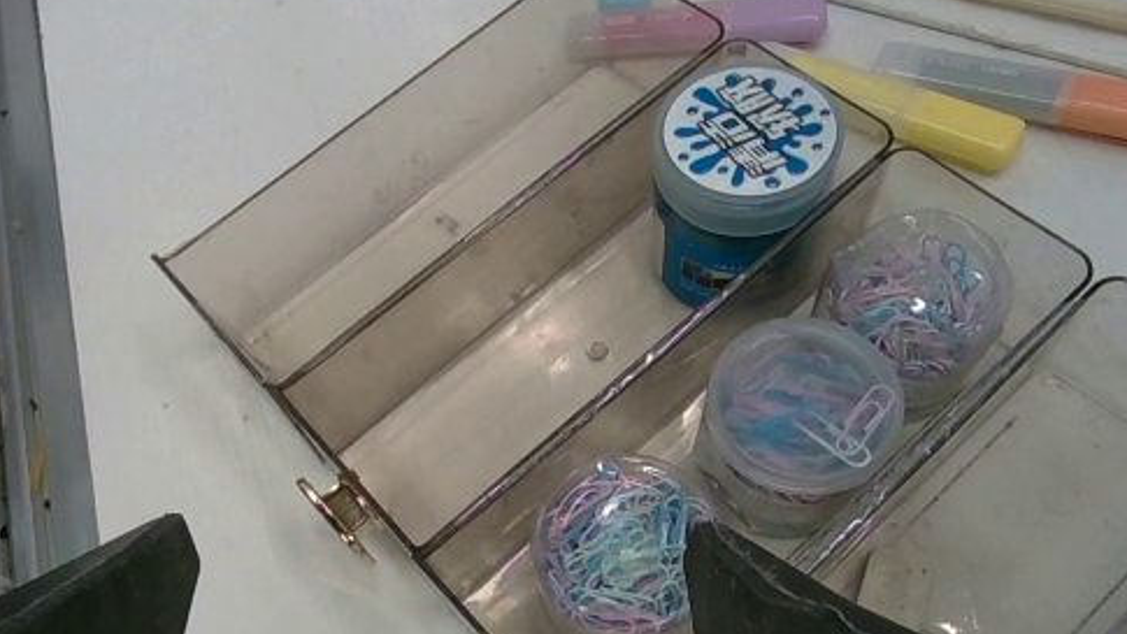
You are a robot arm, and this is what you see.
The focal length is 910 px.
Q1. Is the claim 'the blue-lidded jar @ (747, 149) is not on the right side of the photo' correct?
A1. no

Q2. Taking x to grow rightward, would the offset dx = x_object - x_centre for the blue-lidded jar be negative or positive?
A2. positive

